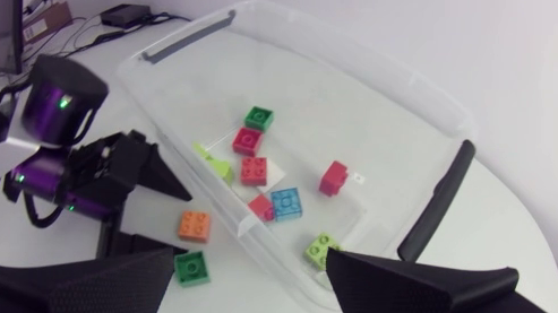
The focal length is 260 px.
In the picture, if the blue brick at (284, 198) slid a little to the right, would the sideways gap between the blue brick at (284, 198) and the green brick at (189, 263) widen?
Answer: yes
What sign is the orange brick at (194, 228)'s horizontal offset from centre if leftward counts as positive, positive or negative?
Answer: positive
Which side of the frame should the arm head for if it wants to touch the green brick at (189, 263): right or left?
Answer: left
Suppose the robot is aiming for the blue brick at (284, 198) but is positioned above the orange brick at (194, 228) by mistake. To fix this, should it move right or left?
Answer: right
